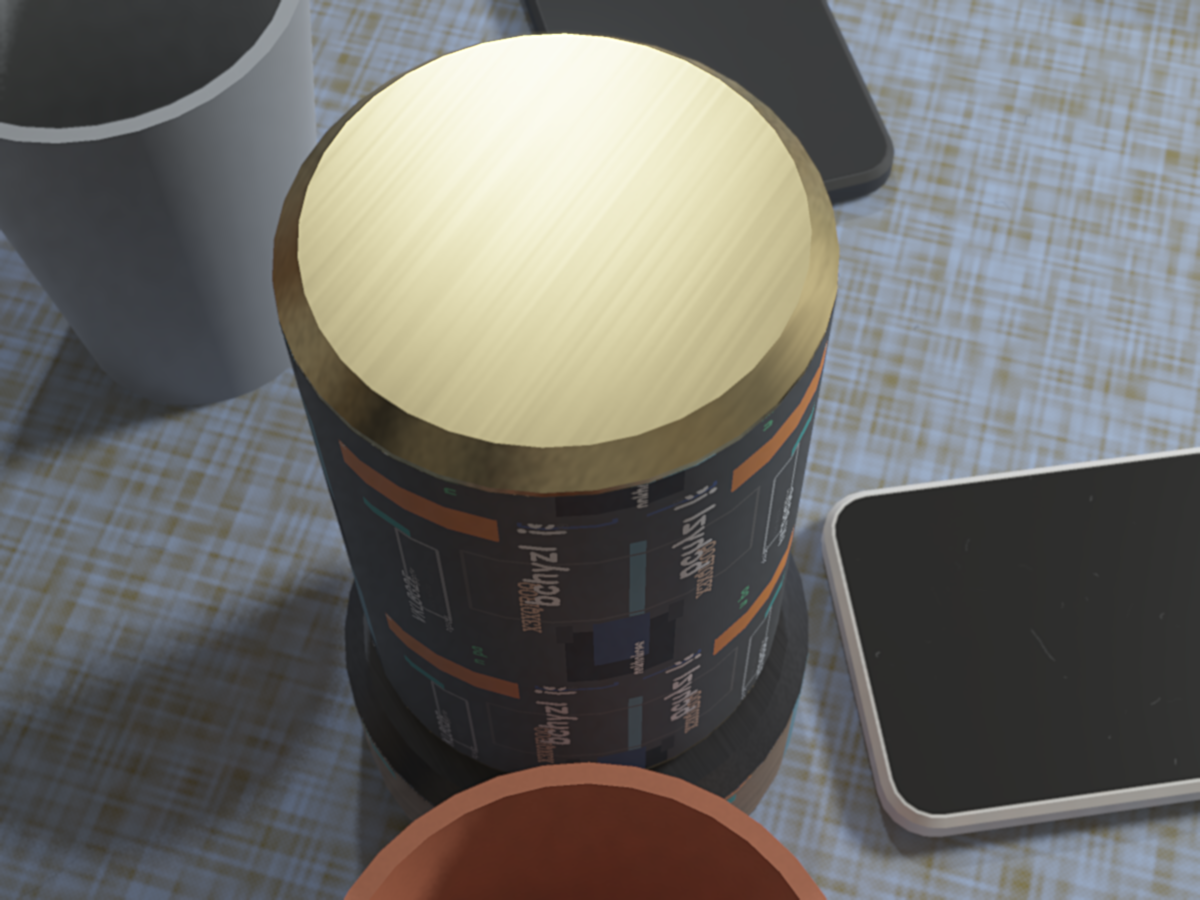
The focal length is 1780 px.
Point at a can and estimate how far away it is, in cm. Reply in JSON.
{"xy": [562, 386], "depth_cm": 21.7}
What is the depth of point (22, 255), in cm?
34.5
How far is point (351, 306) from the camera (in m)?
0.223
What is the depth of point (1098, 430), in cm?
38.1
